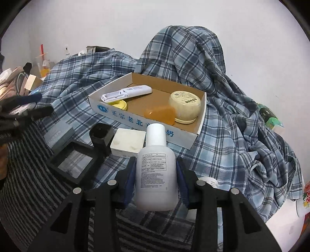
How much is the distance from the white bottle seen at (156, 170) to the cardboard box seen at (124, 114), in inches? Looks like 5.7 inches.
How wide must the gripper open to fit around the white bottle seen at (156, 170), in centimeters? It measures about 3.4 centimeters.
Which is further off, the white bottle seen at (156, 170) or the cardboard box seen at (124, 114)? The cardboard box lies farther out.
